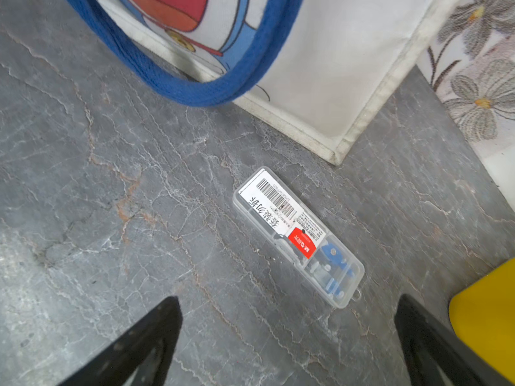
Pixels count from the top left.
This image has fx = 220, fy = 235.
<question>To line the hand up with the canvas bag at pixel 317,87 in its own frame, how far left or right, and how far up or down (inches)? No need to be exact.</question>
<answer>Right: 1 in, up: 3 in.</answer>
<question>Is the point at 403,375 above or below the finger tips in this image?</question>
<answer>Below.</answer>
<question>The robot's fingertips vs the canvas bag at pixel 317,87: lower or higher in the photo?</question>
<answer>Lower.</answer>
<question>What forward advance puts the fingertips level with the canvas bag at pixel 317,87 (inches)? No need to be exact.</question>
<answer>4 in.</answer>
